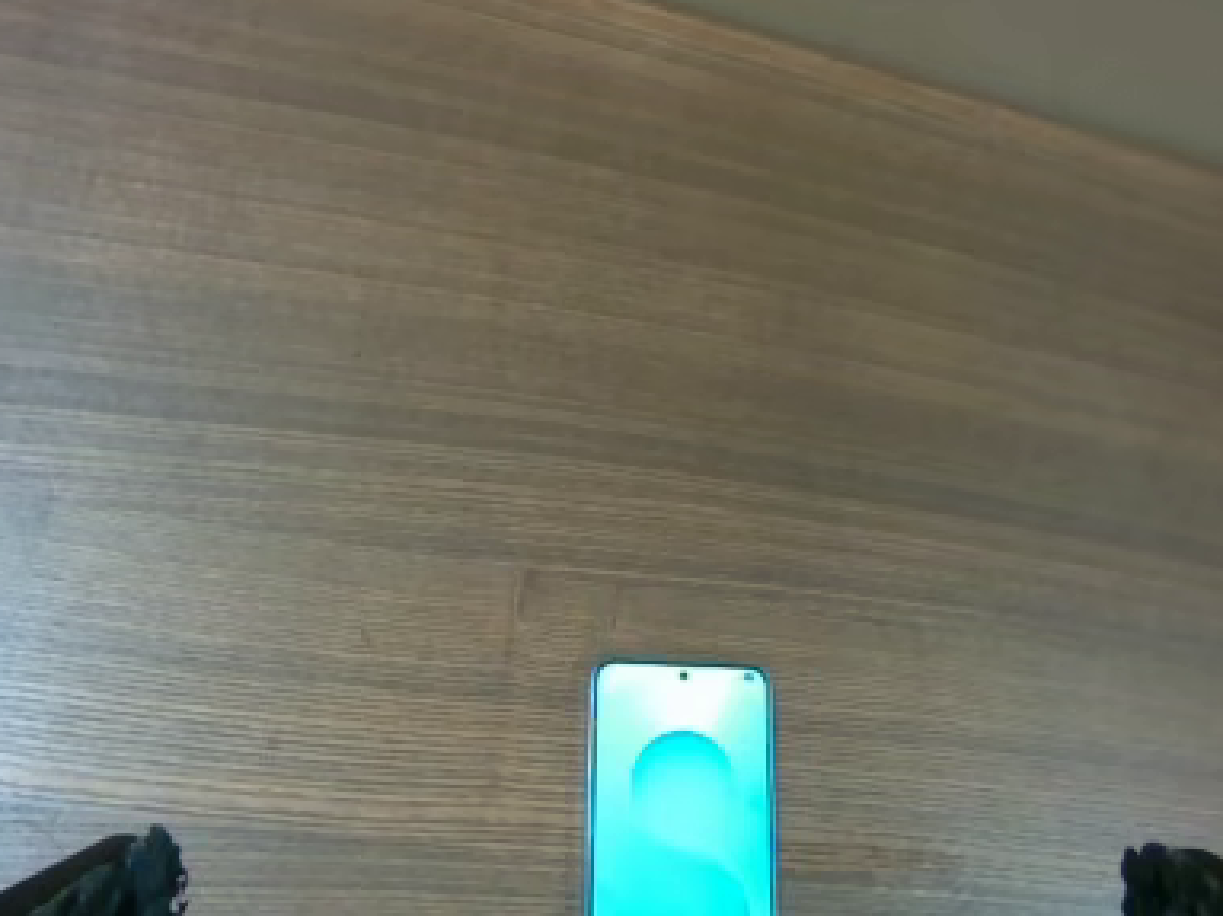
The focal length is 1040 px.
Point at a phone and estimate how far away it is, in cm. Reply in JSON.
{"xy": [678, 872], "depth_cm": 37.1}
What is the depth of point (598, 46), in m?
0.471
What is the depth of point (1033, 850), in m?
0.420
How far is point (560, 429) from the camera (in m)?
0.413
